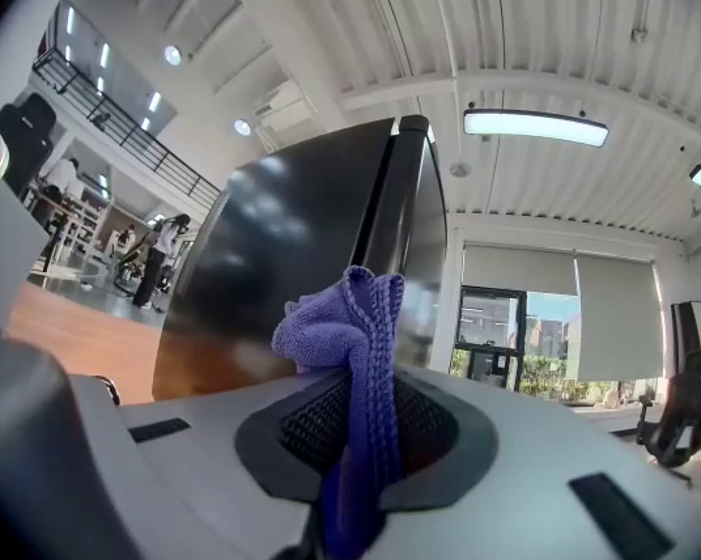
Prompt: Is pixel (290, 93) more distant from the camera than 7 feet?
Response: Yes.

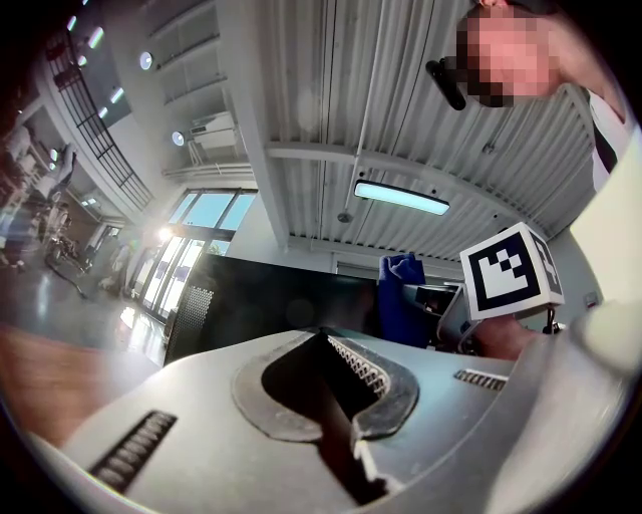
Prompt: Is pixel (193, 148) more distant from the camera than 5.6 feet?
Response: Yes.

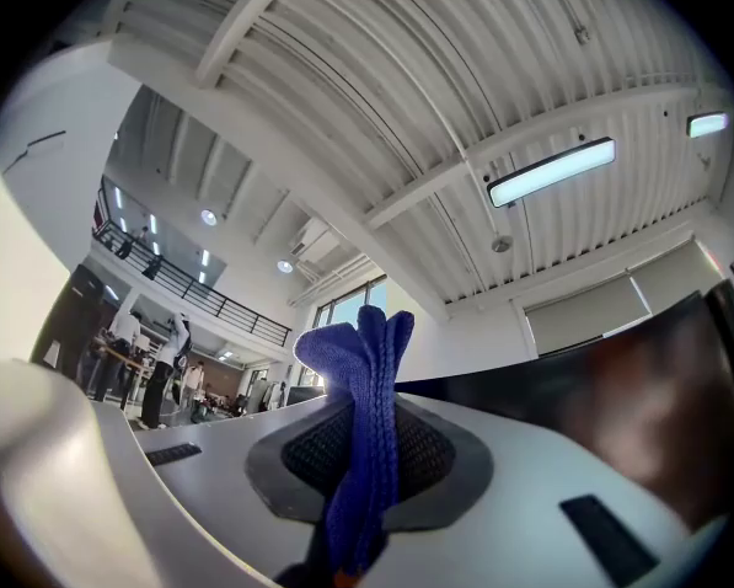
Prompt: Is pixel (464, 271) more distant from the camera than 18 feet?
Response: No.

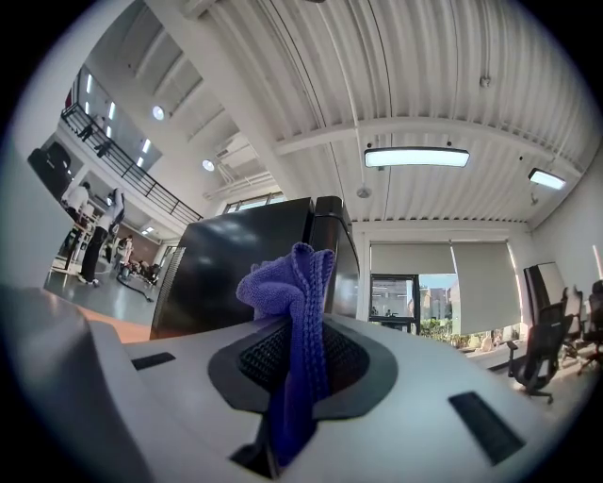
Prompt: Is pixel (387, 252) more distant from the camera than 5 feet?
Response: Yes.

